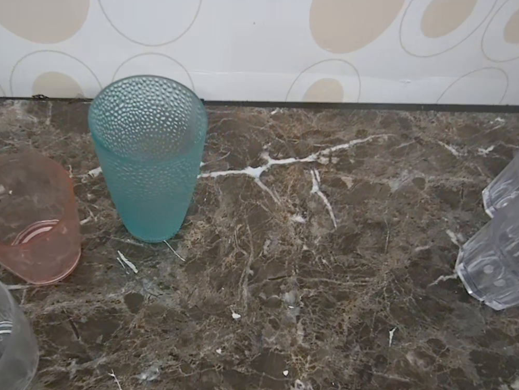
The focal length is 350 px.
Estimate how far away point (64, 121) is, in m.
0.378
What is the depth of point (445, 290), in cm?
33.1
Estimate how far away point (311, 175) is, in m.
0.381
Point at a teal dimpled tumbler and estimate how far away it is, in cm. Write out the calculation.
Position in the image: (148, 118)
Endpoints: (102, 171), (204, 143)
Size in pixels = √((204 − 102)² + (171 − 143)²) = 106 px
True size ≈ 7.1 cm
Distance = focal length × true size / size in pixels = 350 × 7.1 / 106 = 23.4 cm
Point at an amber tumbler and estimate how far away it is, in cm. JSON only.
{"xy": [23, 178], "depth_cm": 26.8}
